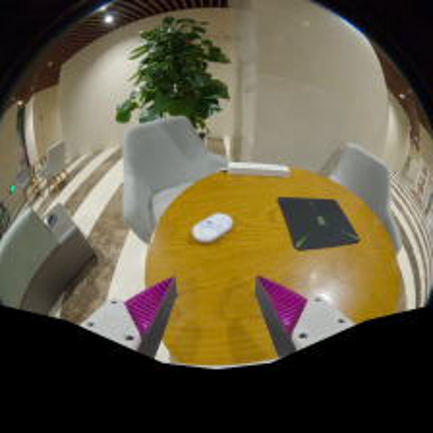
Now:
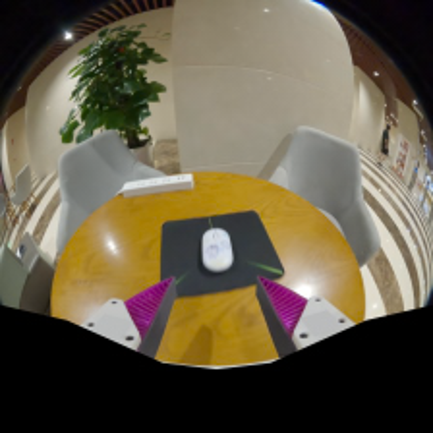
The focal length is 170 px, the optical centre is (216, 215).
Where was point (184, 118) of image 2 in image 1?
[262, 120]
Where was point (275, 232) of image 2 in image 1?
[349, 215]
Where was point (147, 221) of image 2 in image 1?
[262, 194]
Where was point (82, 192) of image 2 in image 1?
[148, 169]
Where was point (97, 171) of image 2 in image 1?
[167, 152]
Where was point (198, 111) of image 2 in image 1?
[273, 116]
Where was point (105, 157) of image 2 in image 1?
[176, 140]
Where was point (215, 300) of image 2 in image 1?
[329, 251]
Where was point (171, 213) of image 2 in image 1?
[279, 192]
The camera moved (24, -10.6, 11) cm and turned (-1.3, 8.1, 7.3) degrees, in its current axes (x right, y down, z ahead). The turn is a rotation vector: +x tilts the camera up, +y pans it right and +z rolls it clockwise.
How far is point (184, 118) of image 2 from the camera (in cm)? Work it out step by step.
In image 1: (262, 120)
Lens distortion: too large to triangulate
Depth by eye ≈ 77.9 cm
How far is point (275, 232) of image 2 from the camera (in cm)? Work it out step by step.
In image 1: (349, 215)
Lens distortion: too large to triangulate
Depth by eye ≈ 39.4 cm
